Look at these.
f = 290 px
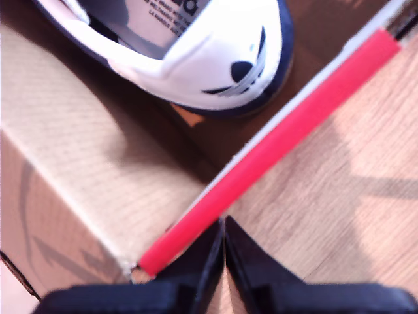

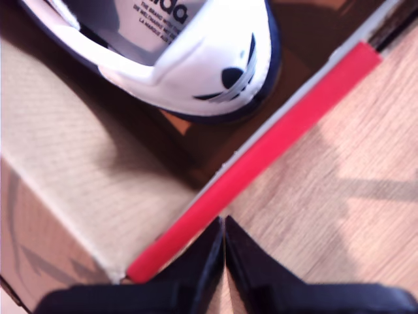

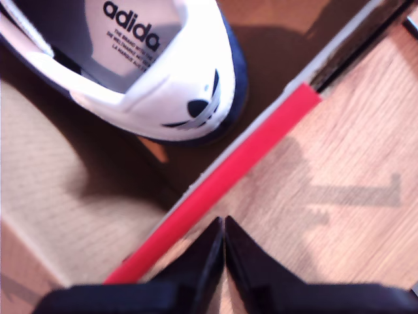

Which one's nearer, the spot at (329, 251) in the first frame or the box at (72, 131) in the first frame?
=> Going with the box at (72, 131) in the first frame.
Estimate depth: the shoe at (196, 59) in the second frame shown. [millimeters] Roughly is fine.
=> 93mm from the camera.
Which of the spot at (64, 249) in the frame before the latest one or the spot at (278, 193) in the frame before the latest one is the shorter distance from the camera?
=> Should be the spot at (64, 249) in the frame before the latest one.
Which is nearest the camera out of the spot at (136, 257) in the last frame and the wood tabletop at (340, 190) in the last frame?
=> The spot at (136, 257) in the last frame is nearer.
